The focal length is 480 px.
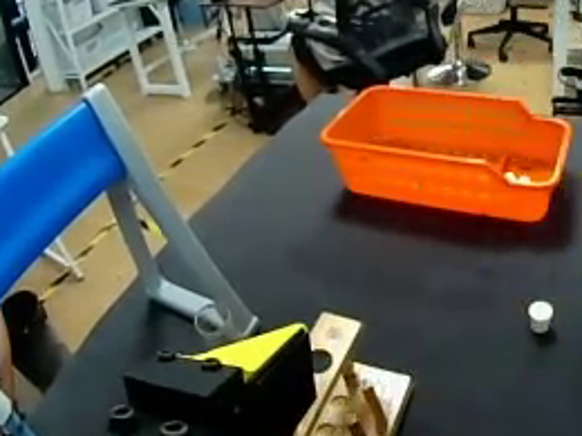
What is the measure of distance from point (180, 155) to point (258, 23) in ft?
3.126

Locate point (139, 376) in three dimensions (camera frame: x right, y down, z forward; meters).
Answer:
(-0.030, 0.029, 0.083)

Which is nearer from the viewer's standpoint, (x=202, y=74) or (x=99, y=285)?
(x=99, y=285)

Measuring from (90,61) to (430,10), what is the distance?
357.3 cm

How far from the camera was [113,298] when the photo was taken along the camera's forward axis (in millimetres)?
1809

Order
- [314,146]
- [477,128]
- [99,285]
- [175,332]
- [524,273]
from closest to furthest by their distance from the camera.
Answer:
[524,273]
[175,332]
[477,128]
[314,146]
[99,285]

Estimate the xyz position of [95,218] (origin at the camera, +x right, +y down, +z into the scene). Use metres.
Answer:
(-1.033, 0.029, 2.315)

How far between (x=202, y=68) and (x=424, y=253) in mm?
3423

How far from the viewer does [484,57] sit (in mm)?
2566

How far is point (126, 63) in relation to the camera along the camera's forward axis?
4.302 metres

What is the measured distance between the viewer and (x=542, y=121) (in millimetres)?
531

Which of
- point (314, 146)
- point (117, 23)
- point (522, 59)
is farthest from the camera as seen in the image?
point (117, 23)

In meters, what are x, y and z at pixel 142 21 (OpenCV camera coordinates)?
(-1.777, -1.973, 4.725)

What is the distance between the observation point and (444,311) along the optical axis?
0.445 meters

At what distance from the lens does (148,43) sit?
15.494 ft

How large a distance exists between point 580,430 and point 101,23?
4764 mm

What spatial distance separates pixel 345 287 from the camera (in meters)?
0.509

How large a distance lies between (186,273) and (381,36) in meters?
1.323

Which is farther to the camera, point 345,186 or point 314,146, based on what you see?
point 314,146

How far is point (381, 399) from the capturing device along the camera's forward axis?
1.249 ft

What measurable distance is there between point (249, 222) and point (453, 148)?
29.8cm

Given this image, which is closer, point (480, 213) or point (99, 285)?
point (480, 213)

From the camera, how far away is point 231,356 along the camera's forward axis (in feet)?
0.328
